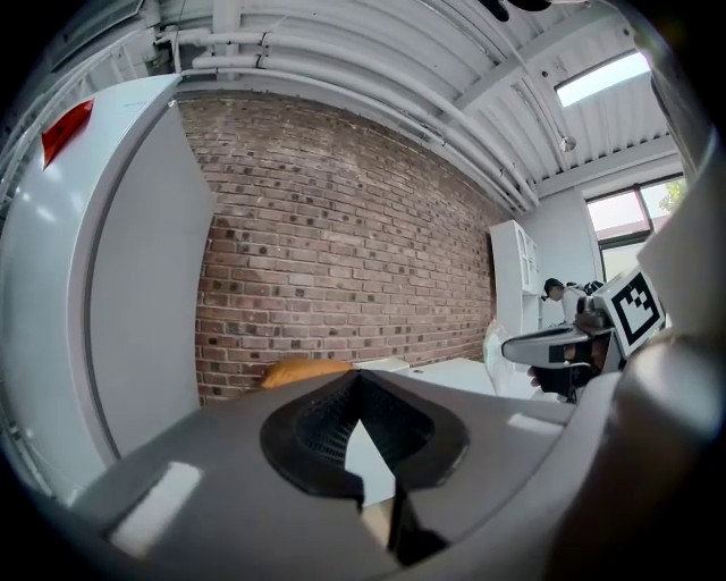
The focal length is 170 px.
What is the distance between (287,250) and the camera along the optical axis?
751mm

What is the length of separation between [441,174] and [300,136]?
1265 millimetres

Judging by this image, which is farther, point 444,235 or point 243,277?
point 444,235

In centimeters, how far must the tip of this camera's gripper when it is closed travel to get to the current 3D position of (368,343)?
81.2

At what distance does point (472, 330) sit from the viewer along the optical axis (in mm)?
1312

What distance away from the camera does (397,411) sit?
66 mm

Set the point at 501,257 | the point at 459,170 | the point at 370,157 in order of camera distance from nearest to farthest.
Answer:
the point at 370,157
the point at 501,257
the point at 459,170

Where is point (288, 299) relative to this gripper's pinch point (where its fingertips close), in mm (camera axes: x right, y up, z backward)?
(-333, 11, -629)

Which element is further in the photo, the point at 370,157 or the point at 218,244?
the point at 370,157

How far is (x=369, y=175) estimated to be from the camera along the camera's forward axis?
98.3 centimetres

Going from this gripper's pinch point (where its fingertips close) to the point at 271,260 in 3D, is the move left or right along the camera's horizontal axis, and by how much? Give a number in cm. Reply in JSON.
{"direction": "left", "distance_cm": 41.1}

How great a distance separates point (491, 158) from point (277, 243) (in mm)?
2206

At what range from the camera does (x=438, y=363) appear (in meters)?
1.048

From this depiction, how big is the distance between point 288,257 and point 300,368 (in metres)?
0.487

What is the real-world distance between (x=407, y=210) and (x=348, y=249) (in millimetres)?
548

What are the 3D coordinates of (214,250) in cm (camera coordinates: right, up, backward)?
(-64.3, 17.5, -61.3)

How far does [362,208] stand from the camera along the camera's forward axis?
36.95 inches

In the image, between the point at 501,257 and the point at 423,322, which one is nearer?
the point at 423,322

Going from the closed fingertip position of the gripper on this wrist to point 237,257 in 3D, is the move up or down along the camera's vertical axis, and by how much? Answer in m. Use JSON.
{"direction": "up", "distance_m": 0.198}

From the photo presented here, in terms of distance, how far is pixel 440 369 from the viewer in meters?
0.938

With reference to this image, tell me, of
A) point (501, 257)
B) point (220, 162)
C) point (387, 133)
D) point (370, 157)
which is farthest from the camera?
point (501, 257)

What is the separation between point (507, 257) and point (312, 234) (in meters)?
1.731

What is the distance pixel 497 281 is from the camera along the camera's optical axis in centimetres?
142.5

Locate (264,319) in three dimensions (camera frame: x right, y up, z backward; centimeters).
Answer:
(-42.0, -13.1, -68.9)

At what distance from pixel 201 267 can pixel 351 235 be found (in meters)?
0.735

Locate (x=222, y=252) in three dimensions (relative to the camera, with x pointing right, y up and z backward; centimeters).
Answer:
(-60.7, 16.4, -62.8)

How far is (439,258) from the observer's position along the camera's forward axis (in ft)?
3.867
